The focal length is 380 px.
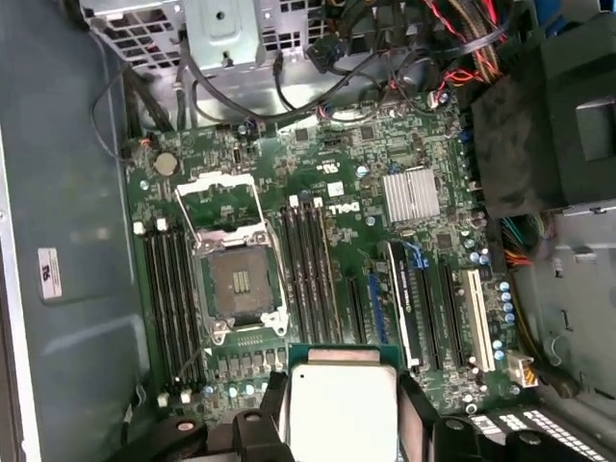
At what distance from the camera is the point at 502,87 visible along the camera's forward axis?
265mm

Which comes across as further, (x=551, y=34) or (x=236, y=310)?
(x=236, y=310)

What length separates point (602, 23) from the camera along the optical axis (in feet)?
0.655

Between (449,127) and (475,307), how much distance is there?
0.156 meters

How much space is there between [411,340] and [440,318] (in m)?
0.079

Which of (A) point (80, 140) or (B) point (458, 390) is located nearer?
(A) point (80, 140)

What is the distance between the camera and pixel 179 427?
104mm

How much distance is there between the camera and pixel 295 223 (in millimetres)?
333

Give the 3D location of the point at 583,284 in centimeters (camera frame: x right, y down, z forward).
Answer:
(18.6, 3.1, 25.3)

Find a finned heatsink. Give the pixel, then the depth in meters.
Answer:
(411, 195), 0.329 meters

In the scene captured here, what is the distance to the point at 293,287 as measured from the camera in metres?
0.333

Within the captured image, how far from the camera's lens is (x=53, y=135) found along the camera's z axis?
0.249 meters

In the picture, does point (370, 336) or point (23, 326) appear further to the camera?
point (370, 336)

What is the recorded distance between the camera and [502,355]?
0.326 m

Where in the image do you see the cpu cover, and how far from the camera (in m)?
(219,201), 0.340 m

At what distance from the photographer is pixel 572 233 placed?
0.831ft

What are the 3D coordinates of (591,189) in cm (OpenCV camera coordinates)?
(15.8, -2.7, 20.9)

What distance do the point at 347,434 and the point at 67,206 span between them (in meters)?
0.229

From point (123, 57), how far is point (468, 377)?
40.6cm
